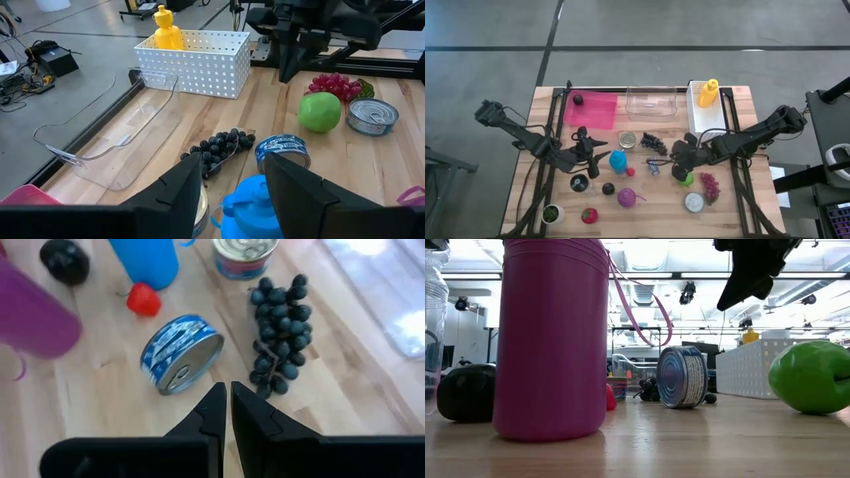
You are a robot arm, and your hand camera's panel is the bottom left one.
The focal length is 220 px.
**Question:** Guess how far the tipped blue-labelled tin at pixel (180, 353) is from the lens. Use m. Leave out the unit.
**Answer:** 0.181

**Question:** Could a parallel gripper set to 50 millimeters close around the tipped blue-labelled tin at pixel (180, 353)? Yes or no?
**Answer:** No.

